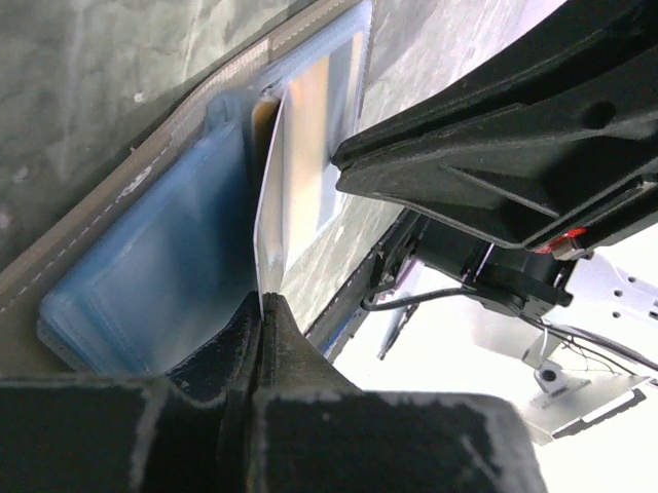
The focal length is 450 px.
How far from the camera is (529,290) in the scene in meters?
0.405

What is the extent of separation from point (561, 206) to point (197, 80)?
13.2 cm

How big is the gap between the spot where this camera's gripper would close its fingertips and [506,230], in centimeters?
10.0

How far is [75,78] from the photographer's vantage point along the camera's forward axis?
0.250 feet

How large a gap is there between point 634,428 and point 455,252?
2.584ft

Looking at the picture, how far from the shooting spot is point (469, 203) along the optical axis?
0.182 m

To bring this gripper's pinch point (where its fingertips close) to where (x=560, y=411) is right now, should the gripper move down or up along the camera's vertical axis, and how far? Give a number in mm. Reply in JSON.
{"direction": "down", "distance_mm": 260}

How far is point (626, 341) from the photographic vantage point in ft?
1.304

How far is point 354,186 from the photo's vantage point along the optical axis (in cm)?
16.6

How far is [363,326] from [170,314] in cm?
42.4

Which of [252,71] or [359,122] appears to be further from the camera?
[359,122]

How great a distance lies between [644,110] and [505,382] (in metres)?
1.229

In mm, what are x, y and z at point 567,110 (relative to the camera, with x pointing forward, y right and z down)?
(137, 70, -40)

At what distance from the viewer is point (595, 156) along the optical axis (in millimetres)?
154

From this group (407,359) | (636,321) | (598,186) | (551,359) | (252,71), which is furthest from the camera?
(407,359)

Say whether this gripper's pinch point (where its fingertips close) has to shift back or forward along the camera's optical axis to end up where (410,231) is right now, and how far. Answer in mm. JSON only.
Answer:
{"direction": "forward", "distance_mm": 293}

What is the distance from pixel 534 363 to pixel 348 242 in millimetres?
756

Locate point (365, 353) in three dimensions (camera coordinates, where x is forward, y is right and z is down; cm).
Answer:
(66.4, 5.2, 15.9)

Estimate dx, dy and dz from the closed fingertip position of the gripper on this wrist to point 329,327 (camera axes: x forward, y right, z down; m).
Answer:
(0.209, 0.020, 0.046)

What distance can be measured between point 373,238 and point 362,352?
0.301 meters

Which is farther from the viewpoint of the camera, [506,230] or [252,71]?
[506,230]

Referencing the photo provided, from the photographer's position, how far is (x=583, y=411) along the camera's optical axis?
28.43 inches

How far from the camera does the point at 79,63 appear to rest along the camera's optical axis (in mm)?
75

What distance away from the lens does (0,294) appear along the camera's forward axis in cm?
7.8

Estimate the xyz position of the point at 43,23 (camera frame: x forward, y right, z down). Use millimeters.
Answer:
(67, -46, -36)

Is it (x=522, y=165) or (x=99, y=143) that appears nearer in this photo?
(x=99, y=143)

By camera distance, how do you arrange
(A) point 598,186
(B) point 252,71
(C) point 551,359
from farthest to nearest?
(C) point 551,359
(A) point 598,186
(B) point 252,71
